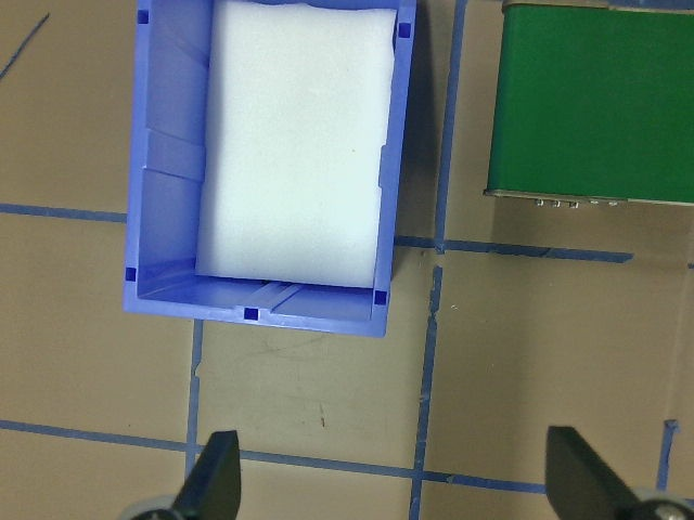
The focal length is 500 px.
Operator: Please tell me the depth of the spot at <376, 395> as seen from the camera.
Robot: 516 mm
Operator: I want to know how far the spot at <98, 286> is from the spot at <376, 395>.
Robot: 317 mm
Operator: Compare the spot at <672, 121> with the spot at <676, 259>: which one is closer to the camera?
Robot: the spot at <672, 121>
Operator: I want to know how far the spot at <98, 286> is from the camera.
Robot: 535 mm
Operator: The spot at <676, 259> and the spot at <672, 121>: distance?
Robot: 143 mm
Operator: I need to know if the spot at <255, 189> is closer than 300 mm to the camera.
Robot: nope
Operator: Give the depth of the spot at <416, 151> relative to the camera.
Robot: 491 mm
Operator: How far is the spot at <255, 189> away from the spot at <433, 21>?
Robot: 234 mm
